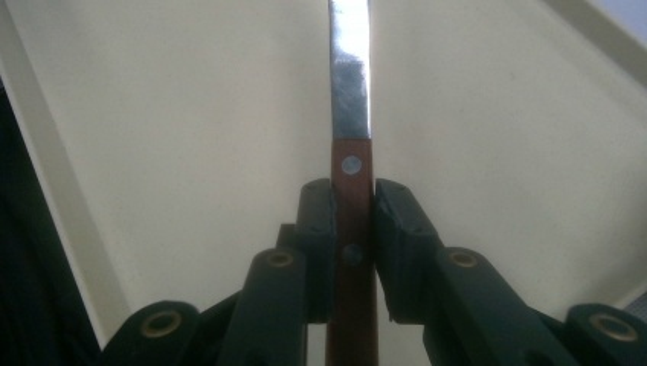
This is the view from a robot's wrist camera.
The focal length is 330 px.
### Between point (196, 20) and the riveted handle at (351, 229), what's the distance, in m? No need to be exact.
About 0.16 m, straight-line.

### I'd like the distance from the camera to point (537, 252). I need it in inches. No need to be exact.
5 in.

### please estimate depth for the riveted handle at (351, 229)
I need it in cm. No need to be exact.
Maybe 9 cm.

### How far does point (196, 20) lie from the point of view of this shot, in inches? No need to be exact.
That's 7 in.

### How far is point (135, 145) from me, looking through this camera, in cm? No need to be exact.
The depth is 16 cm.

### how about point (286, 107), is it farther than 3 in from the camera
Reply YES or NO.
YES

